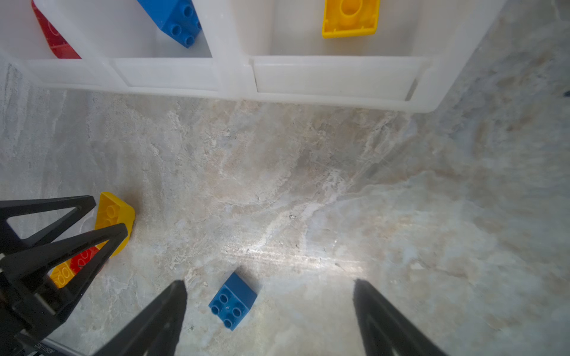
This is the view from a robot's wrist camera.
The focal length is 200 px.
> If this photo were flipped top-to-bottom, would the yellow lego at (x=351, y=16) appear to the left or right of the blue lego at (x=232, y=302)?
right
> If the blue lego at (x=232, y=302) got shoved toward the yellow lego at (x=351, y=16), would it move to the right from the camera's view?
yes
